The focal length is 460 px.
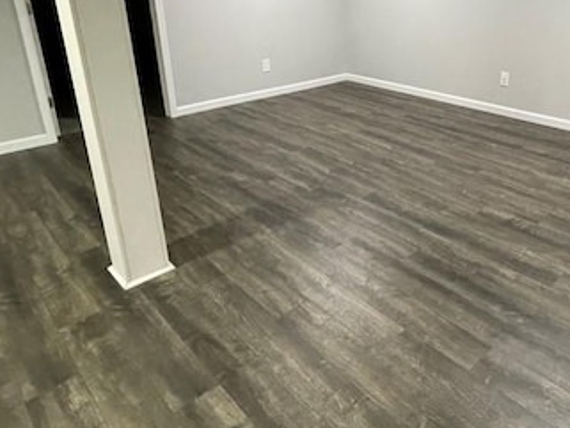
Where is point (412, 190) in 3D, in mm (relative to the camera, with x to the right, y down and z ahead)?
(923, -167, 3179)

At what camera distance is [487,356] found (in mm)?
1861

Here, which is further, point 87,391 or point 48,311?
point 48,311

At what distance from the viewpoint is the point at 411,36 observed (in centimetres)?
511

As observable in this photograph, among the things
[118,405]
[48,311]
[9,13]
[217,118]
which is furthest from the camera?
[217,118]

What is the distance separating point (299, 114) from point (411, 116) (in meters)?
1.22

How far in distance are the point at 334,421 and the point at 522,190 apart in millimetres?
2102

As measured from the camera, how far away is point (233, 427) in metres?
1.80

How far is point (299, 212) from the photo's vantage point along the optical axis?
3098 mm

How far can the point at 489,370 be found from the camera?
1.80 m

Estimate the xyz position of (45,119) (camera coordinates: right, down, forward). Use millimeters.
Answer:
(-2072, -906, 4630)

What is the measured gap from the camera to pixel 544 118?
4059 millimetres

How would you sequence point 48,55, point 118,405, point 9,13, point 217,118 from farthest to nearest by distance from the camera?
point 48,55 > point 217,118 > point 9,13 > point 118,405

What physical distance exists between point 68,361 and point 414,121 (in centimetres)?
348

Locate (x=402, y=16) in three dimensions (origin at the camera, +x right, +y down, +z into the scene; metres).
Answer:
(1.42, -2.39, 5.13)

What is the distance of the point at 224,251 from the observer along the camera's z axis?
2790 mm

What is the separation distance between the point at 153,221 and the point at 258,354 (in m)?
0.92

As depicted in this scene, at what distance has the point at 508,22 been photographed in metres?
4.03

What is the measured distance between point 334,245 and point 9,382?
1.47 metres

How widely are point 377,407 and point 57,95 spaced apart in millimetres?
5687

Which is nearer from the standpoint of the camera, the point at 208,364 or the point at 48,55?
the point at 208,364

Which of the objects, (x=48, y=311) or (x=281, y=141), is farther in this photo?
(x=281, y=141)

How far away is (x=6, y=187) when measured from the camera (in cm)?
388
